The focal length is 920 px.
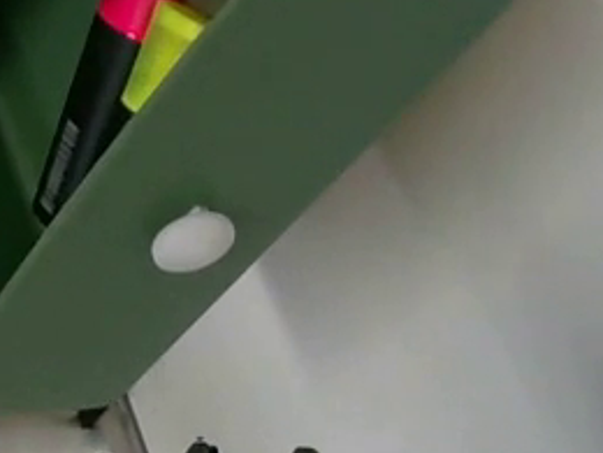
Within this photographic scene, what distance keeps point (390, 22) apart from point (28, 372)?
13.9cm

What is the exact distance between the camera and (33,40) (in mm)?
344

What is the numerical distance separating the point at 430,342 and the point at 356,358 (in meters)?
0.041

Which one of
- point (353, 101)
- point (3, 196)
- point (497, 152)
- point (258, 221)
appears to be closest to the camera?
point (353, 101)

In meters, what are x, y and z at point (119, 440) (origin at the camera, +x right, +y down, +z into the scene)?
(-0.103, 0.121, 0.506)

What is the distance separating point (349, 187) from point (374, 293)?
54mm

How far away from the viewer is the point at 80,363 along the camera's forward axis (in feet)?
0.866

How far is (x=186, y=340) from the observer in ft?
1.622

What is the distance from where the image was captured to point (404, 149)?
16.24 inches

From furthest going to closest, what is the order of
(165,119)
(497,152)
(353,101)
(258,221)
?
(497,152)
(258,221)
(353,101)
(165,119)

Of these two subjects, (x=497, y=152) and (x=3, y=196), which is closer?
(x=3, y=196)

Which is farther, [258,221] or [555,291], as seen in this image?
[555,291]

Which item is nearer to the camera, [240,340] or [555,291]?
[555,291]

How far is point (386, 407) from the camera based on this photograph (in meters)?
0.393

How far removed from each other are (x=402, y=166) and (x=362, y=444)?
125 millimetres

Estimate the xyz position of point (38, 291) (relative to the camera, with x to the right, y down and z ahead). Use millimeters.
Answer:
(-66, 16, 227)

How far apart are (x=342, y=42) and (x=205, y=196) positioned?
0.050 meters

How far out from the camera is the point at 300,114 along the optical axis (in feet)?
0.702

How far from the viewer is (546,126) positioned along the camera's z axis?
1.199 ft

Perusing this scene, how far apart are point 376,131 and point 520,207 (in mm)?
150

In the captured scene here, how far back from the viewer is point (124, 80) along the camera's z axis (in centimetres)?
29.1

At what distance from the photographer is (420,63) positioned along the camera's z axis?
0.220 m

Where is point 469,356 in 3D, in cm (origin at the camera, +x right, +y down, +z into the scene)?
(6.8, 5.3, 37.0)
